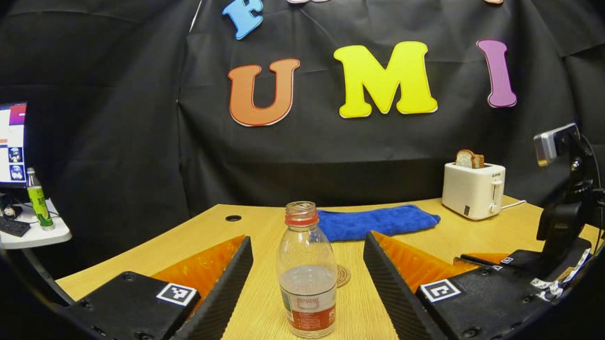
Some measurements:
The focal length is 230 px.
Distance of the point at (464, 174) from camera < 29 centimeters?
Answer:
Nope
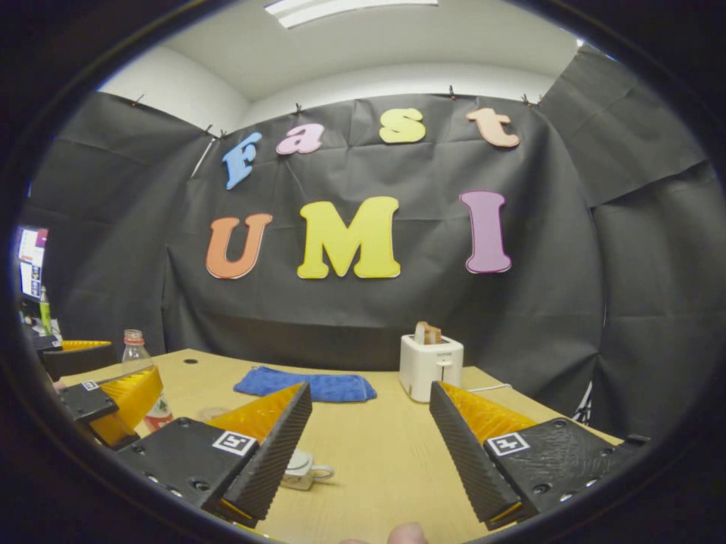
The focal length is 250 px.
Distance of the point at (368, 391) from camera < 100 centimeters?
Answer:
Yep
